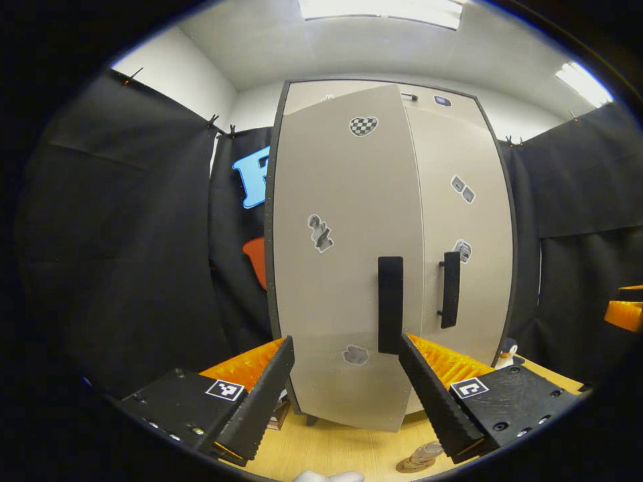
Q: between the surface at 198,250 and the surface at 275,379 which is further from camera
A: I'd go with the surface at 198,250.
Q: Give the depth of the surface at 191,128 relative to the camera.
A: It's 73.3 cm away.
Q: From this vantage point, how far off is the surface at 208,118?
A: 85.0 cm, roughly.
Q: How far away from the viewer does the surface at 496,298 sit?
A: The surface at 496,298 sits about 31.8 cm away.
